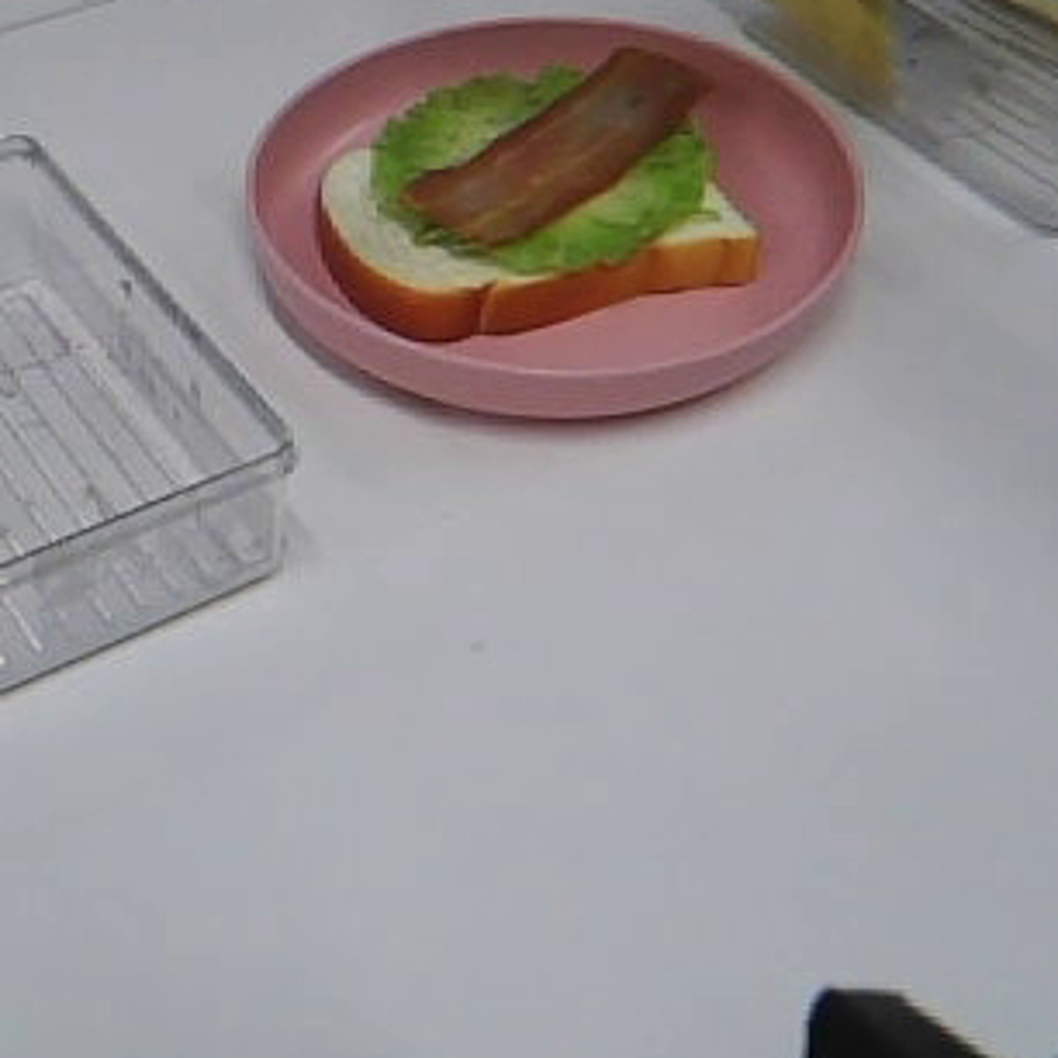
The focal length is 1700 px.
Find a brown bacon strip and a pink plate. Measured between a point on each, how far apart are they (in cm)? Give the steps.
Brown bacon strip: at (620, 112), depth: about 59.9 cm
Pink plate: at (658, 350), depth: about 56.4 cm
Offset in the image plane: about 9.0 cm
Depth offset = 59.9 - 56.4 = 3.5 cm
Straight-line distance = sqrt(offset in the image plane^2 + depth offset^2) = sqrt(9.0^2 + 3.5^2) = 9.7 cm
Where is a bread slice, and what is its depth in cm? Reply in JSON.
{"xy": [427, 292], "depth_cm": 55.7}
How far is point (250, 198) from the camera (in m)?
0.585
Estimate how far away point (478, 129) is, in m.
0.608
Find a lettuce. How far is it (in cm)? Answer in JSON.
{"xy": [451, 126], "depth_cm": 61.1}
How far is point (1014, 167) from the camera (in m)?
0.612
